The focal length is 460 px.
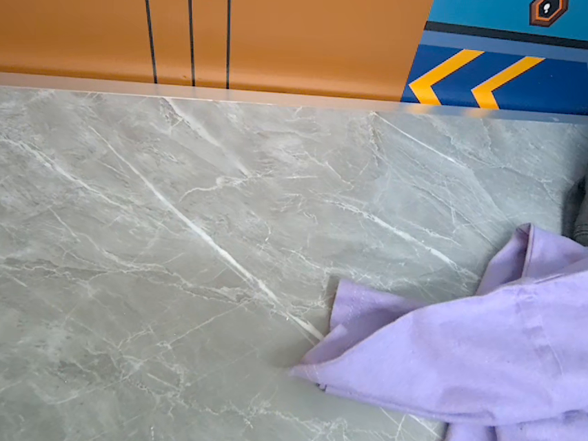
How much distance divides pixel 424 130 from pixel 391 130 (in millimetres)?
40

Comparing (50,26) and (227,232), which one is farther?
(50,26)

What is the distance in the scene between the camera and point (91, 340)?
317mm

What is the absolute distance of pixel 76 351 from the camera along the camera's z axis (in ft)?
1.023

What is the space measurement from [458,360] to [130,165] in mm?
299

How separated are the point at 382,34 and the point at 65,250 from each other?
1.158ft

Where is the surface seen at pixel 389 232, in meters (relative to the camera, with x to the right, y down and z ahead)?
(0.085, 0.010, 0.398)

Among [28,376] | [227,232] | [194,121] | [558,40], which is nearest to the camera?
[28,376]

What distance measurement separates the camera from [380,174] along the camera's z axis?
0.441 meters

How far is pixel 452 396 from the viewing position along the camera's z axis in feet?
0.982

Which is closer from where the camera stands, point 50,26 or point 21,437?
point 21,437

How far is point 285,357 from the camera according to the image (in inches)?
12.67

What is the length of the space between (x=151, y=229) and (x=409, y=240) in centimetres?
21.0

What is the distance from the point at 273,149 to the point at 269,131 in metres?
0.025

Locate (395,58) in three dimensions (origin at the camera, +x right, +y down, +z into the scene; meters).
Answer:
(0.116, -0.169, 0.508)

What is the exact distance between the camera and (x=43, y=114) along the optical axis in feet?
1.423

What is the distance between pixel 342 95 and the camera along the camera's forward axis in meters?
0.539

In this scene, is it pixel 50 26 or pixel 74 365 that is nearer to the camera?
pixel 74 365

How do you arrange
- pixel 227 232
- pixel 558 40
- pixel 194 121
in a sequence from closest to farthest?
pixel 227 232 < pixel 194 121 < pixel 558 40

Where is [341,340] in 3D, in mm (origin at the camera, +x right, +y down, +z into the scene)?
(36, 80, 332)

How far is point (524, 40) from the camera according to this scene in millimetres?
502

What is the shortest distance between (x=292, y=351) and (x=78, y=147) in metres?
0.243

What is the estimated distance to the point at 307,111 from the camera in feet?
1.591
